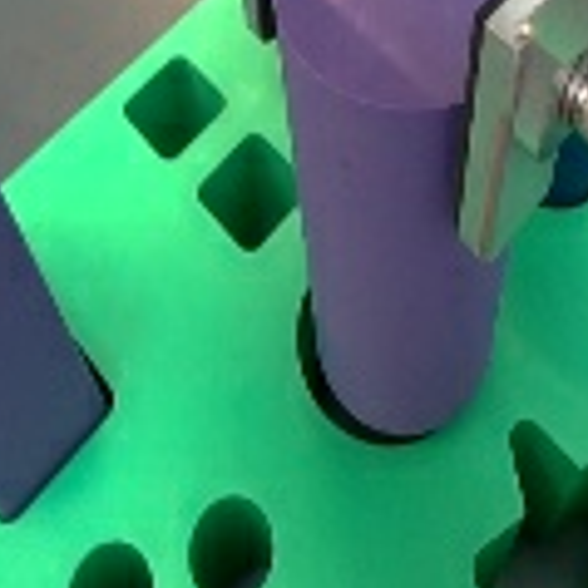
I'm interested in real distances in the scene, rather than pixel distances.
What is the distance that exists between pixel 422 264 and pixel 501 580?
0.401ft

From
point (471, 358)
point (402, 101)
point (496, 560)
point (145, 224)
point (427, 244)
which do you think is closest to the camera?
point (402, 101)

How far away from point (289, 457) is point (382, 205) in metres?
0.084

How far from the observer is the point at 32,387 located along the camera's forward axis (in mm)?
193

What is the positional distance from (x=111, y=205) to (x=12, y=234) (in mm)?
85

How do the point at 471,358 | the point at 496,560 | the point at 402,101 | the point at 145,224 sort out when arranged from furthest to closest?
1. the point at 145,224
2. the point at 496,560
3. the point at 471,358
4. the point at 402,101

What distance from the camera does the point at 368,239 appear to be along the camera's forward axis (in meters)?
0.154

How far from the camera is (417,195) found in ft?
0.463

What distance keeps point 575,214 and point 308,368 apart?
0.093 metres

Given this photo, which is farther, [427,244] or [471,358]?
[471,358]

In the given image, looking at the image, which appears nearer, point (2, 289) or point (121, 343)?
point (2, 289)

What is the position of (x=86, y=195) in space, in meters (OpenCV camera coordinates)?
(-0.066, -0.024, 0.251)

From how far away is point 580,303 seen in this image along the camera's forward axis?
224 mm

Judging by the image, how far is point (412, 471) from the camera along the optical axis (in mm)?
208

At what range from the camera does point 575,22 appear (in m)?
0.102

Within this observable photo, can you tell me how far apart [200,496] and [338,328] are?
0.179ft

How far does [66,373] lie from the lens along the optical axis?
20.1cm

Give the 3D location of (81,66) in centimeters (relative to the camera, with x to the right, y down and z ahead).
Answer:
(-9.2, -7.5, 34.1)

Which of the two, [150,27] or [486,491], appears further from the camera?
[150,27]

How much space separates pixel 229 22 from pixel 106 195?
0.066 m

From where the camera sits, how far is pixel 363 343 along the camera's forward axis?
0.601 ft

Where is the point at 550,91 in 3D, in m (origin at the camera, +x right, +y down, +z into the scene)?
(0.036, -0.021, 0.106)

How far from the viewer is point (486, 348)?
20.2cm
